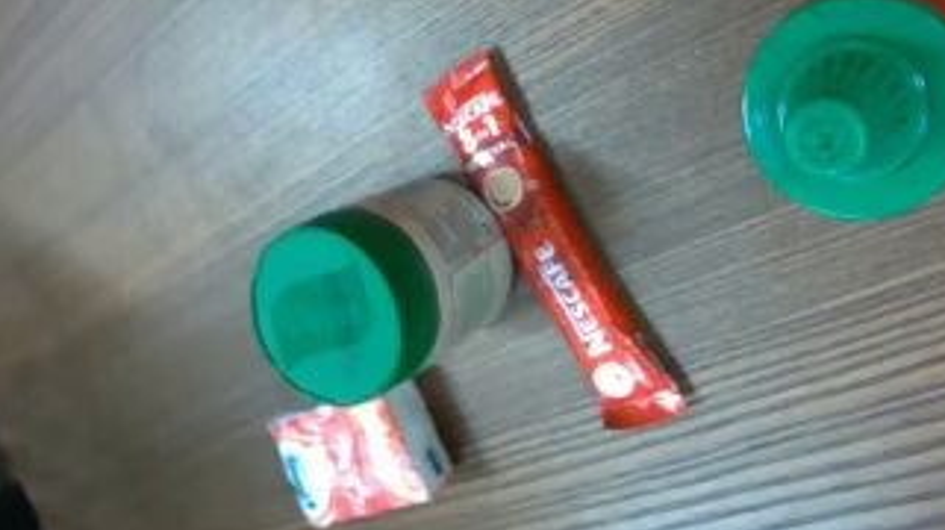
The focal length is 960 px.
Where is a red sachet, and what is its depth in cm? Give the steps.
Pixel: (640, 398)
Endpoints: (452, 71), (651, 422)
Apparent size = sqrt((651 - 452)^2 + (422 - 71)^2) = 403 px
Actual size ≈ 15.4 cm
Depth = focal length * actual size / apparent size = 960 * 15.4 / 403 = 36.7 cm
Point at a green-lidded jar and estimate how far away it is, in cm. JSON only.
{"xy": [384, 278], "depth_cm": 31.0}
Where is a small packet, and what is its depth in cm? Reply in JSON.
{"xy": [366, 454], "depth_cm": 40.7}
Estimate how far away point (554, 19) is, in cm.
35.4
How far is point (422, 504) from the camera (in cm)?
43.3
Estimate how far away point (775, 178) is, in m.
0.173
